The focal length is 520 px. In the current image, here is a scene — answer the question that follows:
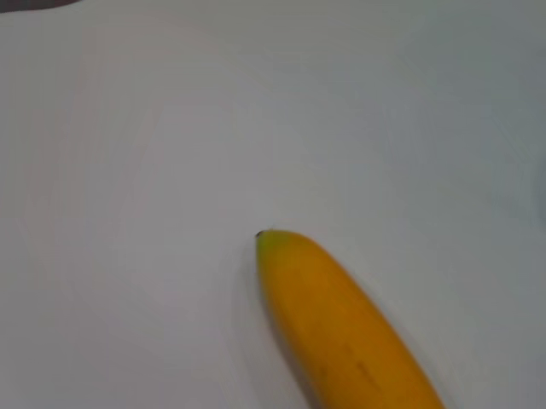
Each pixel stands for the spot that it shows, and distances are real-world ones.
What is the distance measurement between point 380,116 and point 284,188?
73mm

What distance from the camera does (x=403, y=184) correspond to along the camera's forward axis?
24.7cm

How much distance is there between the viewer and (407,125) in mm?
274

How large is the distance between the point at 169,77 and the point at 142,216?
4.37 inches

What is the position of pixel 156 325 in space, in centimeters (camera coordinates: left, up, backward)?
(4.3, -4.7, -20.4)

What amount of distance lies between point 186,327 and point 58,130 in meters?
0.146

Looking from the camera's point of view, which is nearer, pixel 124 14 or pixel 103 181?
pixel 103 181

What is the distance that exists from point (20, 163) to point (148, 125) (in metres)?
0.067

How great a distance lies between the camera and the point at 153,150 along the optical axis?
268 millimetres

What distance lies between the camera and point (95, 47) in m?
0.341

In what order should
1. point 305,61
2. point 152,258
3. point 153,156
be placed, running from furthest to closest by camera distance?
point 305,61 → point 153,156 → point 152,258

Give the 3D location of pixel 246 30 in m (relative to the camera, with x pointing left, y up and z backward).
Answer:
(0.014, 0.116, -0.344)

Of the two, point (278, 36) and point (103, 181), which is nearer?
point (103, 181)

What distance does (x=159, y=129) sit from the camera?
27.9cm

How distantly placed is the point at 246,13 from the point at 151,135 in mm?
134

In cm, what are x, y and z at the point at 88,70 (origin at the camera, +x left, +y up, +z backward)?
(11.1, 8.5, -32.4)

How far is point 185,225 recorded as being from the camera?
234 millimetres

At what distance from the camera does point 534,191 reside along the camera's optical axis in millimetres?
251

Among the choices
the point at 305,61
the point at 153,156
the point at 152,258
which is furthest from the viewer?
the point at 305,61

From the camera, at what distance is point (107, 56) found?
13.09 inches

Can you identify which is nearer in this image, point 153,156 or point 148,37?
point 153,156

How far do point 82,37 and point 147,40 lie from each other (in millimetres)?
44

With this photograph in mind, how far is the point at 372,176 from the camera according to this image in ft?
0.823
